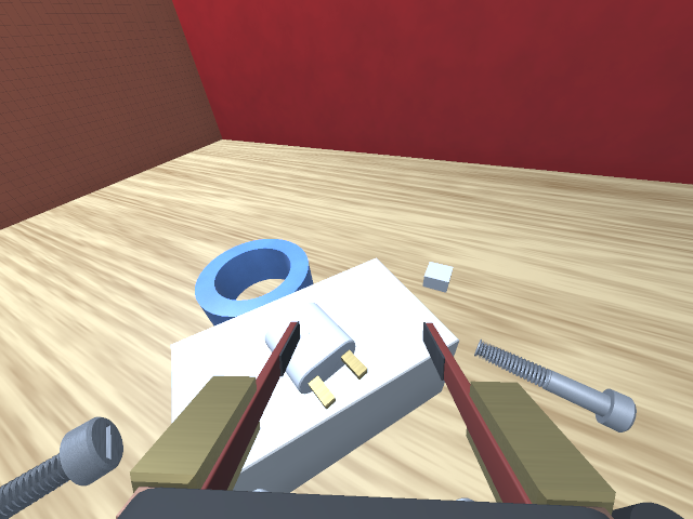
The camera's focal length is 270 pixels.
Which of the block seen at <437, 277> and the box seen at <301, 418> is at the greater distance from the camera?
The block
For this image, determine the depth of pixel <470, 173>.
510 mm
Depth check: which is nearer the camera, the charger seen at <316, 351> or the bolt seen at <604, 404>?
The charger
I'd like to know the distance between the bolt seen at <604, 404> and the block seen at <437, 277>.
153 mm
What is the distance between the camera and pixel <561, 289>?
282 mm
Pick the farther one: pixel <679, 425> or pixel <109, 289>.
Pixel <109, 289>
